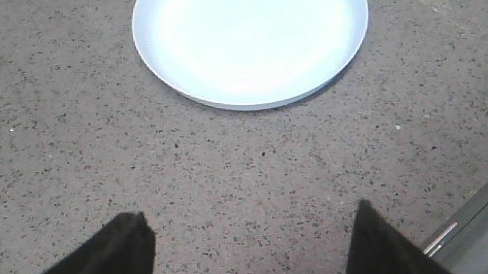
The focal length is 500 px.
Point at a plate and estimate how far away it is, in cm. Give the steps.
Position in the image: (247, 23)
Edges: (132, 22), (366, 22)
Size in the image = 366 − 132 = 234 px
Actual size ≈ 18.1 cm
Distance from the camera = focal length × actual size ÷ size in the image = 500 × 18.1 ÷ 234 = 38.7 cm
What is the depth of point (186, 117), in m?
0.367
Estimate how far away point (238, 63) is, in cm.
38.7
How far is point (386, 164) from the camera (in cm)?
33.8
